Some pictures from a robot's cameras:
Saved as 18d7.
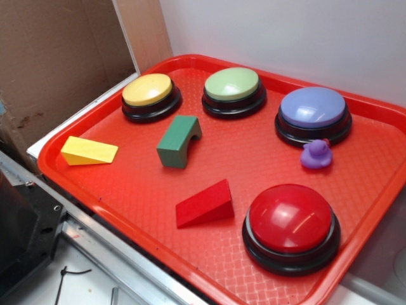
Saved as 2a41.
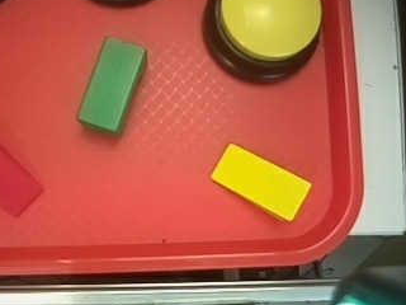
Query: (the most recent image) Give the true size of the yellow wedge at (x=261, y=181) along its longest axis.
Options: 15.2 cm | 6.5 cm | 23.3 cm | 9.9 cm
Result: 6.5 cm
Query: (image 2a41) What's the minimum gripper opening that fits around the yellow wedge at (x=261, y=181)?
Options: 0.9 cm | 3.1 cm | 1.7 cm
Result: 3.1 cm
